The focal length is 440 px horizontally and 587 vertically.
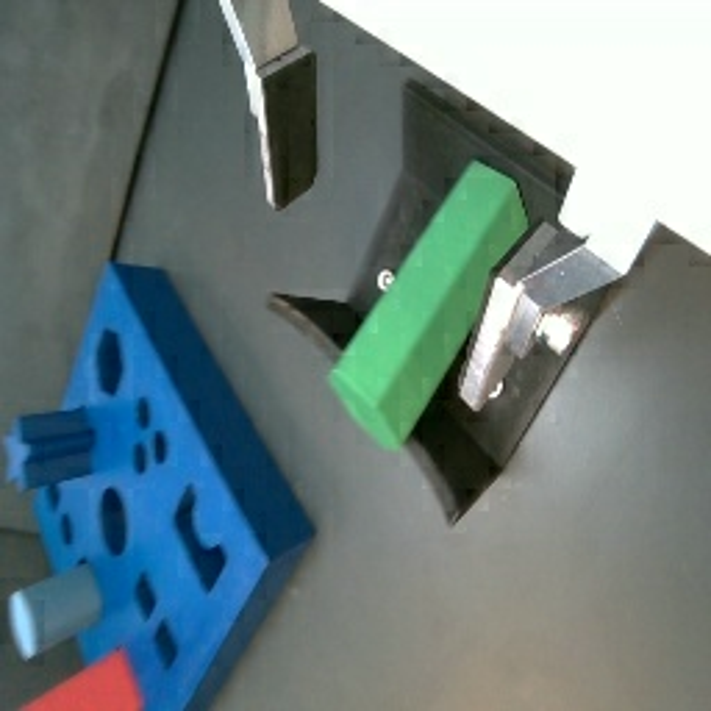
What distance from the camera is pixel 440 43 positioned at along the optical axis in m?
0.07

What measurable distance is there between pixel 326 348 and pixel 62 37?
32.5 cm

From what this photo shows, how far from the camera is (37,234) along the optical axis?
0.40 metres

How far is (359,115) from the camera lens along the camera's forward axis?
0.28 meters

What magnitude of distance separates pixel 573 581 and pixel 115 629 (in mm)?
344

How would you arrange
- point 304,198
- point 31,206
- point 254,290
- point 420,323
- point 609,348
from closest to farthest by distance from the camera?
point 420,323, point 609,348, point 304,198, point 254,290, point 31,206

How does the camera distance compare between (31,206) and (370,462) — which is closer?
(370,462)

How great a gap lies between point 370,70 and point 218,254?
0.16 meters

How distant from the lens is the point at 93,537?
0.37 metres

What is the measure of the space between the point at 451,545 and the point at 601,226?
19.0 centimetres

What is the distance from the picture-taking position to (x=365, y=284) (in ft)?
0.88

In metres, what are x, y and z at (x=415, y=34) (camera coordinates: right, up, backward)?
(0.012, 0.043, -0.077)

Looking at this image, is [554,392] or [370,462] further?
[370,462]

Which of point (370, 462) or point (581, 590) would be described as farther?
point (370, 462)

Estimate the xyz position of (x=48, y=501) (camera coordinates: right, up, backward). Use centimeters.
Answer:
(-28.8, -10.3, -41.5)

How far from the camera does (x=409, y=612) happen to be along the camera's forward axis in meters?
0.26

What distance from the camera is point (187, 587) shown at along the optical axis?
0.987 feet

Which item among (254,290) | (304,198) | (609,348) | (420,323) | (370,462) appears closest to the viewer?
(420,323)

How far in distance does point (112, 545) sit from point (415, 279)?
0.32 meters

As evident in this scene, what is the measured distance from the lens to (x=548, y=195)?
0.18m

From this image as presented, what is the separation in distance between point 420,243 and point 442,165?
0.178 feet

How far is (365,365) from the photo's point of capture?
0.567 ft

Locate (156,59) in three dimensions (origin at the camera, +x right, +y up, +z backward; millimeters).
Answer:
(-164, 193, -371)
